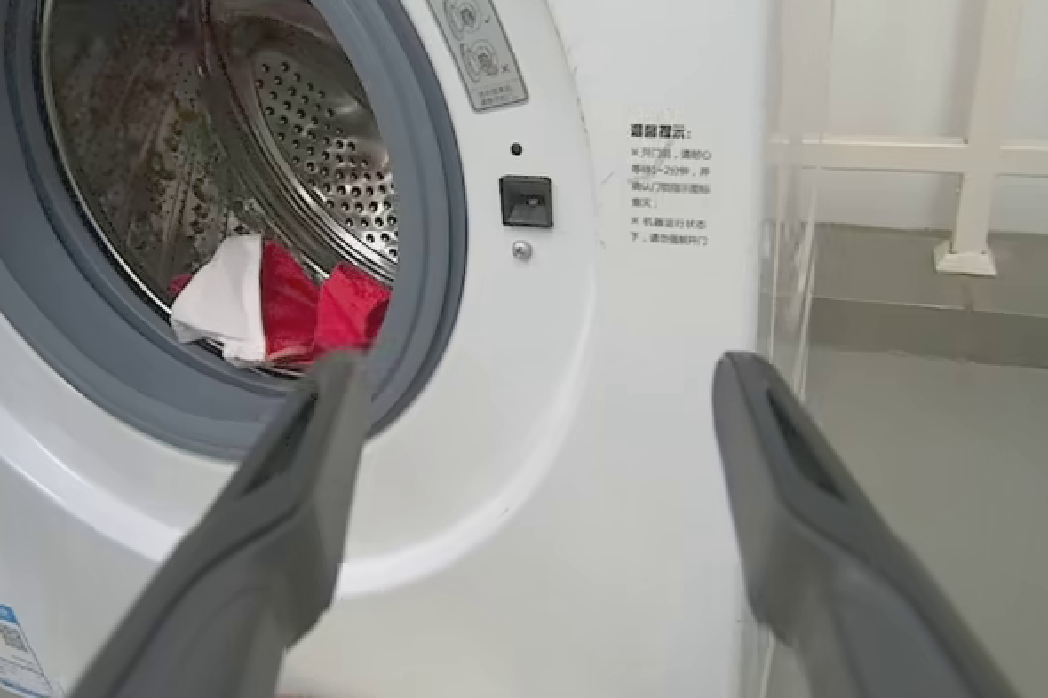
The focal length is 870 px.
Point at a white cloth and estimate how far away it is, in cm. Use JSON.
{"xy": [217, 304], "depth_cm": 58.0}
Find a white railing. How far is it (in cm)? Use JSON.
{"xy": [983, 158], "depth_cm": 120.3}
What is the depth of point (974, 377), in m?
1.127
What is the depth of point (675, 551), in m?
0.405
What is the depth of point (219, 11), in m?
0.854
